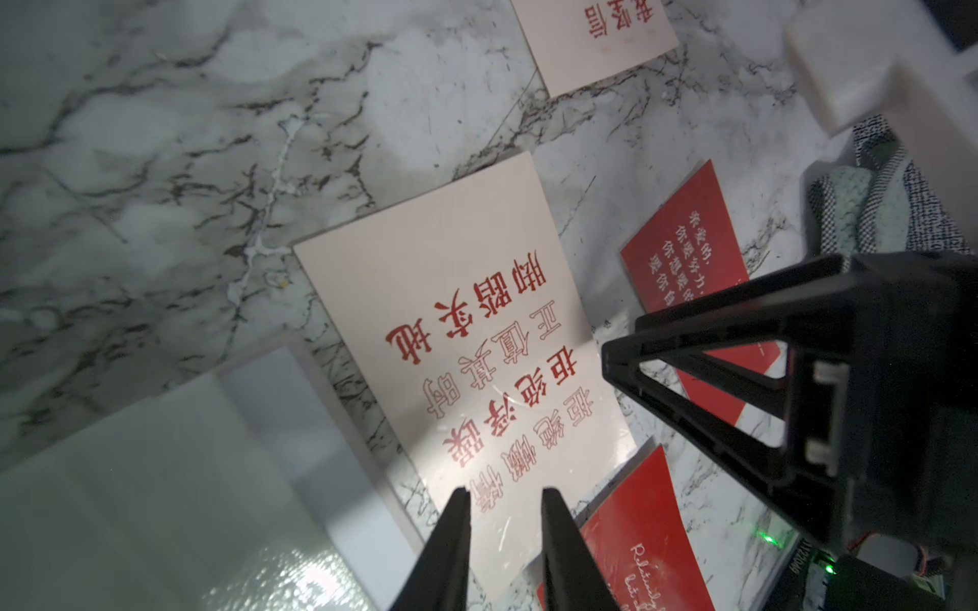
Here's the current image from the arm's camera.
Tracing a straight line with your finger from the cream card at [443, 281] toward the thin red rectangular card at [684, 261], do you move left or right?
Answer: right
Going straight to the thin red rectangular card at [684, 261] from the cream card at [443, 281], does the wrist move toward the image's left or right side?
Answer: right
